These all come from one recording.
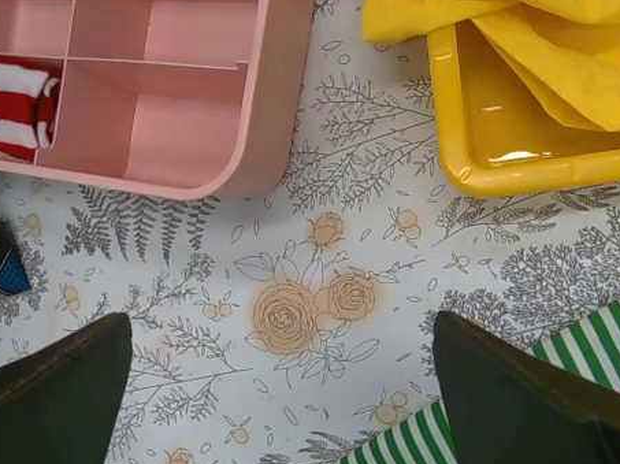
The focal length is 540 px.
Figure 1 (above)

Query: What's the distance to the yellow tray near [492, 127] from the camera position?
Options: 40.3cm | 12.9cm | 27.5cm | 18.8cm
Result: 27.5cm
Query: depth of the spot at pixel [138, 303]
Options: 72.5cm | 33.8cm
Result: 33.8cm
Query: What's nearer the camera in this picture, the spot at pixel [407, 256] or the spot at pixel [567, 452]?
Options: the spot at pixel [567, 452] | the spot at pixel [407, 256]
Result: the spot at pixel [567, 452]
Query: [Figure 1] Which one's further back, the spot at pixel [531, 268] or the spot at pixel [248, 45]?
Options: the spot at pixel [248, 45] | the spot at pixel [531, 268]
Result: the spot at pixel [248, 45]
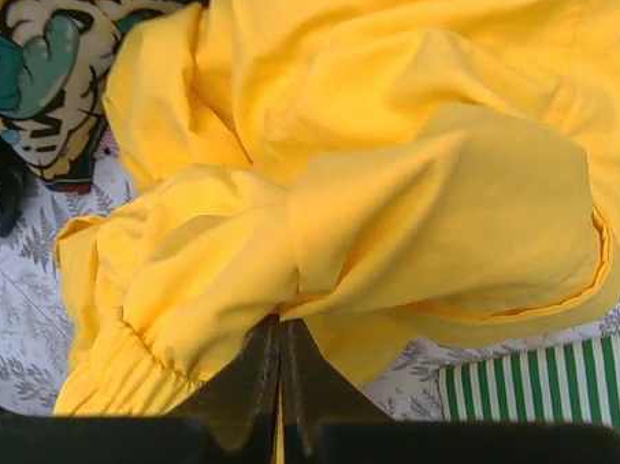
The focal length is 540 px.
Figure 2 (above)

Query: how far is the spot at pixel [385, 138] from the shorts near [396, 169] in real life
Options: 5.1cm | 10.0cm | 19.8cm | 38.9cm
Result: 10.0cm
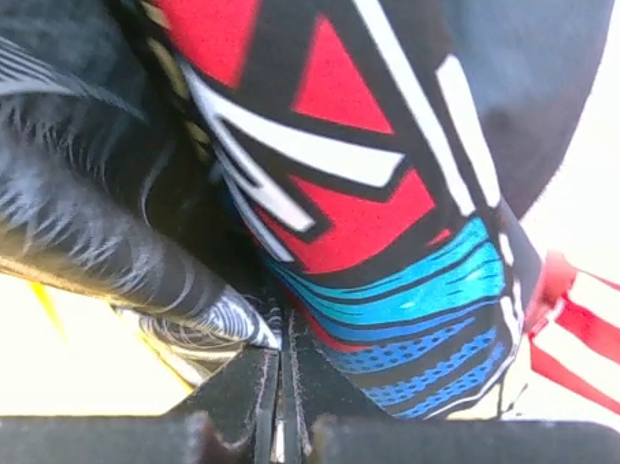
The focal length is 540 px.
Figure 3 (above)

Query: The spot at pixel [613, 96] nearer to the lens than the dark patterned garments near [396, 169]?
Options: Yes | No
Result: No
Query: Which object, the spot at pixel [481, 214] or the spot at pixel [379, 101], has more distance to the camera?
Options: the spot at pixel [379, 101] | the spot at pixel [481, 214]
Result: the spot at pixel [481, 214]
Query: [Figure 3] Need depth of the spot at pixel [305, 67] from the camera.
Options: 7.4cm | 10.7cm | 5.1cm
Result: 7.4cm
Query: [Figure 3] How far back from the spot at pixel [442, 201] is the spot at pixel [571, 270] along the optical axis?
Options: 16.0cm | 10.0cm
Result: 16.0cm
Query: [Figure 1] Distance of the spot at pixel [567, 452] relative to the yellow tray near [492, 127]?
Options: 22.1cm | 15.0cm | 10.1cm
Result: 22.1cm
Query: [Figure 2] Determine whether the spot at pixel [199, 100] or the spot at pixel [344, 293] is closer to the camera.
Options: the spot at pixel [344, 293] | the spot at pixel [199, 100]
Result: the spot at pixel [344, 293]
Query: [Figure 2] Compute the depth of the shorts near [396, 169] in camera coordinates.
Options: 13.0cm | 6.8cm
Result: 13.0cm
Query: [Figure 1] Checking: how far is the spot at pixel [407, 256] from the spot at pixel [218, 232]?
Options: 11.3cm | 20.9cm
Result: 11.3cm
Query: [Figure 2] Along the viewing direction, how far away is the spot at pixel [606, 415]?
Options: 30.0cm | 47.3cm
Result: 30.0cm
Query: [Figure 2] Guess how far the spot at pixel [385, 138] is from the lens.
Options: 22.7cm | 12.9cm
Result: 22.7cm
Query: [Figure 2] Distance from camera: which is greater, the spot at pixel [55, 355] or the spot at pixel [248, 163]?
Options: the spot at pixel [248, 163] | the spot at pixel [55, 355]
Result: the spot at pixel [55, 355]
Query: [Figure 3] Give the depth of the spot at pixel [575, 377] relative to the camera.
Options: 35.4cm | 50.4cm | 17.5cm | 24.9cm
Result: 24.9cm
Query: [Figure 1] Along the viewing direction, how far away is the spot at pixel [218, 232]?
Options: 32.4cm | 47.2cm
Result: 32.4cm
